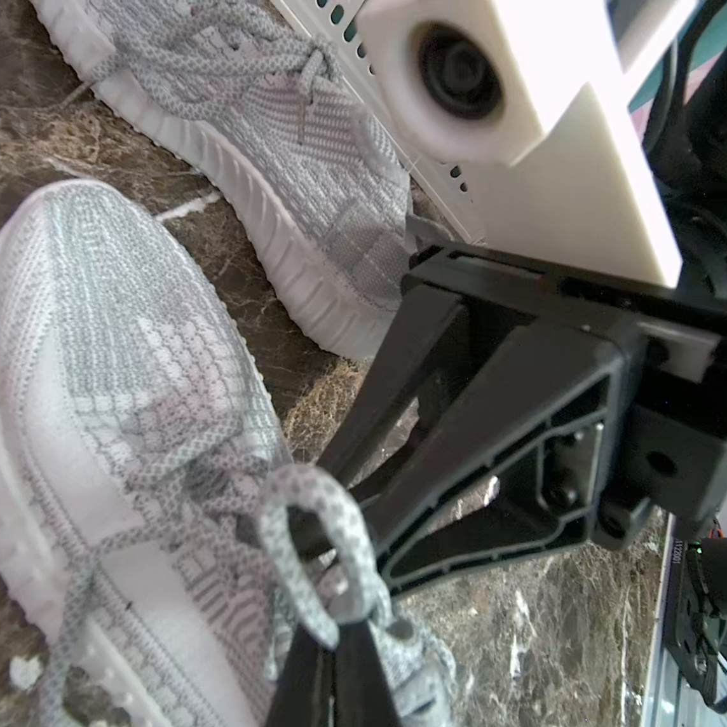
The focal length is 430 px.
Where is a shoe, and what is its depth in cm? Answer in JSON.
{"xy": [238, 93], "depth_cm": 16.2}
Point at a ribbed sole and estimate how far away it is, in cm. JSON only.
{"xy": [335, 319], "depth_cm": 19.8}
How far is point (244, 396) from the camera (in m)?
0.146
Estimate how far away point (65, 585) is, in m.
0.113
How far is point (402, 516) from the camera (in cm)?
10.3
